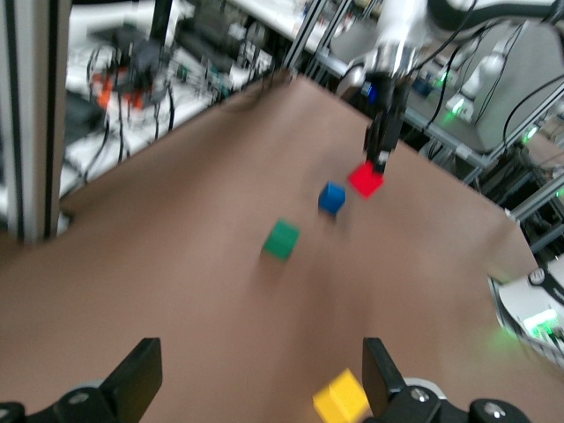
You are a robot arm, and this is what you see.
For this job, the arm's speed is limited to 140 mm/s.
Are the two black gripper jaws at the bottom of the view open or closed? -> The jaws are open, with a wide gap between them.
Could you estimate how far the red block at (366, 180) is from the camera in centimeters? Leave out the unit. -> 62.5
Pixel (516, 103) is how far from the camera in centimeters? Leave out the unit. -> 201.2
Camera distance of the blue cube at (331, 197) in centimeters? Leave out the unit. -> 81.3
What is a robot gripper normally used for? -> It is used to grasp, hold and move objects.
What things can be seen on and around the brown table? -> There are coloured blocks, robot arms, black gripper jaws, metal framing and cables.
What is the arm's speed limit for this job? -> 140 mm/s
